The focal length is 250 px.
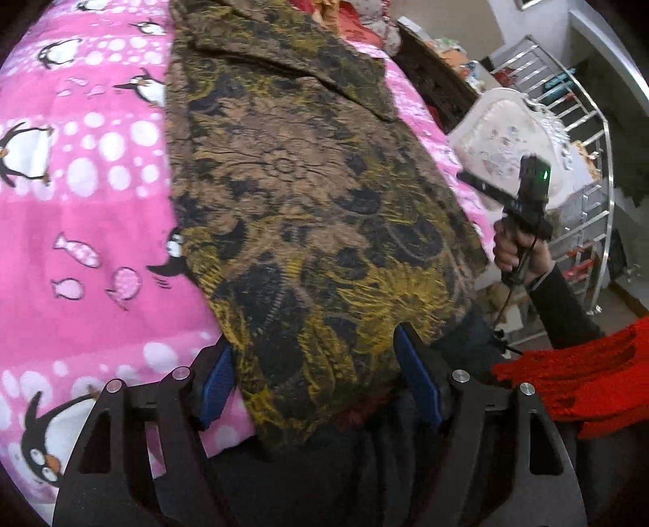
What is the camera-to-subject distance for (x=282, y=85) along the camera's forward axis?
0.231 meters

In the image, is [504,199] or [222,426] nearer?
[222,426]

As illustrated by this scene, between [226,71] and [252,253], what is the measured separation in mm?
203

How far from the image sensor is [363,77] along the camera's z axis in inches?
14.03

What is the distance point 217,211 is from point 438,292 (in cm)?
20.3

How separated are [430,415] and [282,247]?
0.127 m

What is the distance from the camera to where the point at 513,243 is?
27.4 cm

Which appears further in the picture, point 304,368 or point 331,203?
point 331,203

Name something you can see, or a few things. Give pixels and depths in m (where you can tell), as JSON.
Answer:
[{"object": "pink penguin-print blanket", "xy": [89, 195]}, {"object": "brown garment", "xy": [308, 211], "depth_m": 0.185}]

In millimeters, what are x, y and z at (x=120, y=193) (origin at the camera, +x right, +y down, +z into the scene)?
(-109, -40, 100)

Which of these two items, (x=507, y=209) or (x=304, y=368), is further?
(x=507, y=209)

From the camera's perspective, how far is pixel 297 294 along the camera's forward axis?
15.1 cm

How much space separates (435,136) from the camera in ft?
1.778

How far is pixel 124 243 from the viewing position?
0.096 meters

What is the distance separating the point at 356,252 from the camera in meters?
0.194

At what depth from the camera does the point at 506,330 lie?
5.299 feet

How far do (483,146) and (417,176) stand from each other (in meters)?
0.675

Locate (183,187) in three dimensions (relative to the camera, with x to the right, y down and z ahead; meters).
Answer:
(-0.081, -0.047, 0.127)
